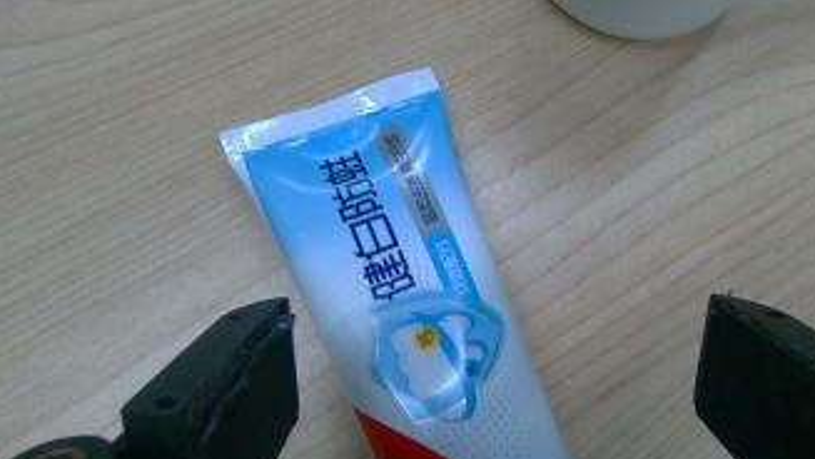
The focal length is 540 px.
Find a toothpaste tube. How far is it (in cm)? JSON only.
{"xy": [347, 165], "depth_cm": 13.6}
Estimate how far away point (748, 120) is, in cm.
15.5
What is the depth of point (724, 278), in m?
0.149
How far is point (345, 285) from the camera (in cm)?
12.6
